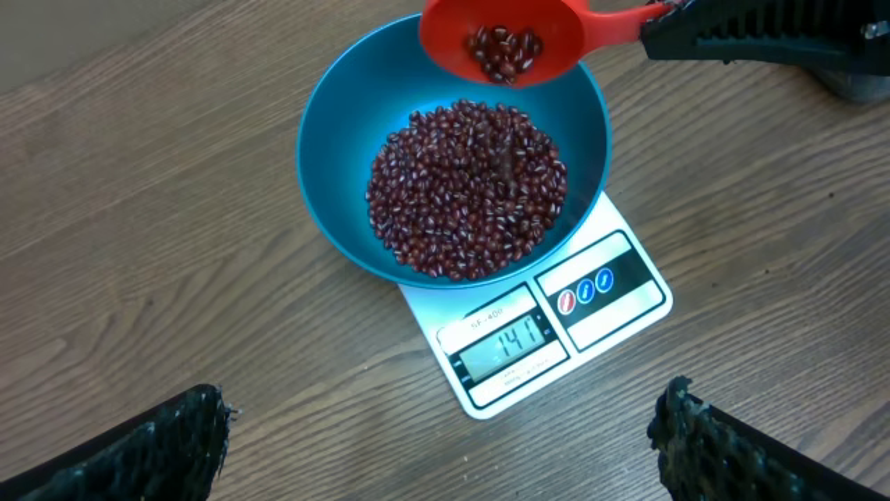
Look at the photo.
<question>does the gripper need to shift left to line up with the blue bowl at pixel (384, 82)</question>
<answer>yes</answer>
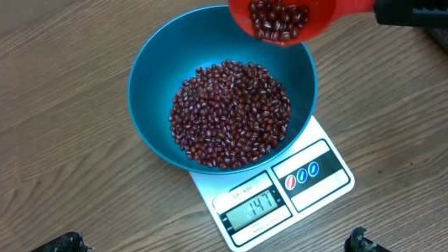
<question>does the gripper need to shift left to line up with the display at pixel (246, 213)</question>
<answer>no</answer>
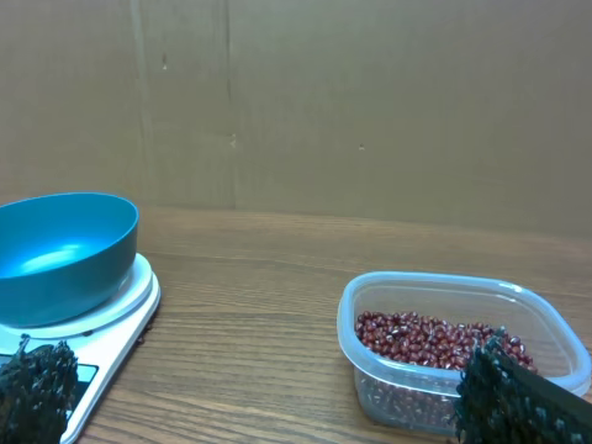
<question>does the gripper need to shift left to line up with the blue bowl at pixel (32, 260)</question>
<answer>yes</answer>
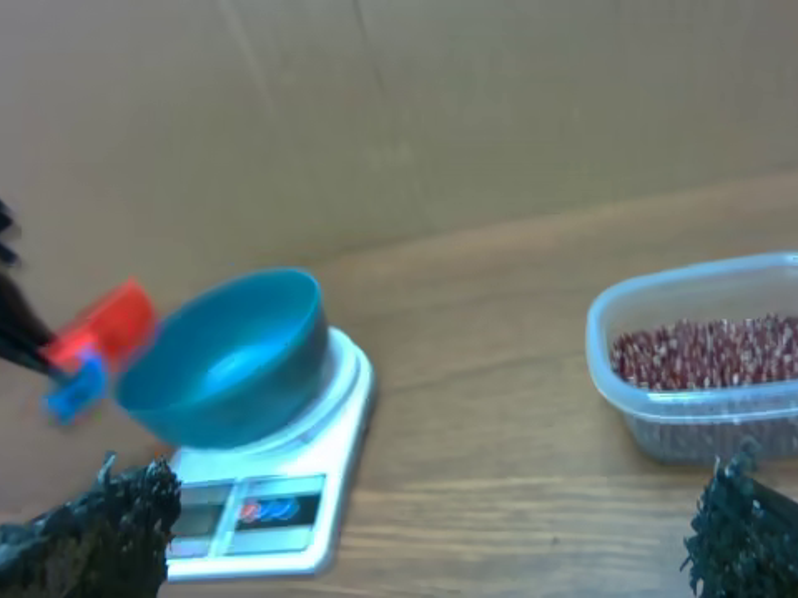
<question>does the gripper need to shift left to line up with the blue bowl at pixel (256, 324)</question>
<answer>yes</answer>
